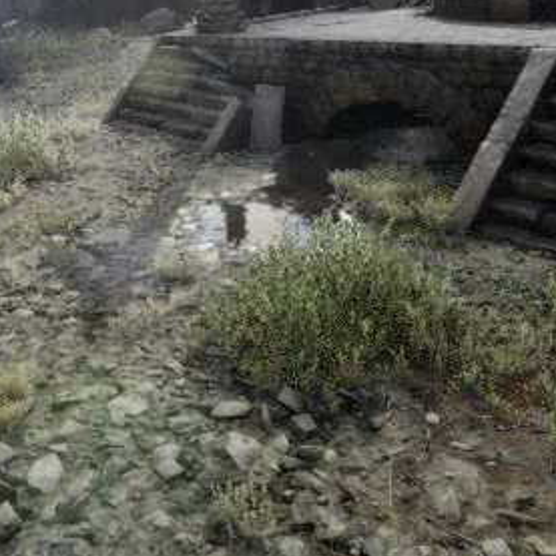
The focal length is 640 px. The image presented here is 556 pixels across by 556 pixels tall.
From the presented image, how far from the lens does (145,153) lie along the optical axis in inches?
406

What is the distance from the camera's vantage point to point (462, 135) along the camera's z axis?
8.46m

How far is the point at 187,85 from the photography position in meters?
11.5

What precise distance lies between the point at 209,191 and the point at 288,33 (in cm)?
495

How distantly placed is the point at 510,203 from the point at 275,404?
12.1 ft

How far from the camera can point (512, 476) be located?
13.4ft

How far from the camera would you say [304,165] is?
30.5ft

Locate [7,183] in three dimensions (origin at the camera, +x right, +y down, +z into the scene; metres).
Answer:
(-4.12, -1.40, 9.18)

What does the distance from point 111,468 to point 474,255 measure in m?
4.02

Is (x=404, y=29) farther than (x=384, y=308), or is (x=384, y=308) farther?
(x=404, y=29)

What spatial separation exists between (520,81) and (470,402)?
4170mm

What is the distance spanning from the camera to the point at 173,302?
5.82m

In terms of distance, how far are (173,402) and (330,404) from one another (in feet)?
3.38

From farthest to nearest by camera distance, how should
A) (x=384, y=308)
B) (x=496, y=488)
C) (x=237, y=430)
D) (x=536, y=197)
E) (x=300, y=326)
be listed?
(x=536, y=197) → (x=384, y=308) → (x=300, y=326) → (x=237, y=430) → (x=496, y=488)

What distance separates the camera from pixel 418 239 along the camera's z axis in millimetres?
6832

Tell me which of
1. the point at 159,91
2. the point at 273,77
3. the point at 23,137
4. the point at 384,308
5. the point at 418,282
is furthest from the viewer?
the point at 159,91

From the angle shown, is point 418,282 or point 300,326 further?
point 418,282

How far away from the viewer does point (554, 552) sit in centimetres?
361

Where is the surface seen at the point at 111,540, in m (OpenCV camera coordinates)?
(-0.90, 1.35, 3.57)

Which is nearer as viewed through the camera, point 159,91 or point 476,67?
point 476,67

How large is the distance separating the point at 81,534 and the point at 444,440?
2.16 meters

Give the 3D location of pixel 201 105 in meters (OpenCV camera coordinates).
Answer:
(-1.34, -3.08, 11.14)

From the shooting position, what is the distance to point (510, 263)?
625 centimetres
